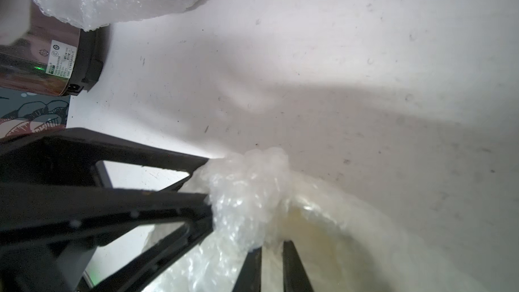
Compared with the jaws, is the bubble wrap near [89, 0] on the left or the right?
Answer: Left.
Please estimate how far the bubble wrap near [89, 0] lies ahead of the gripper tips along its pointing axis. Answer in cm.
Answer: 13.2 centimetres.
In the end effector frame, what up/down move lines me up with the bubble wrap near [89, 0], in cm?
Answer: Up: 11.6 centimetres.
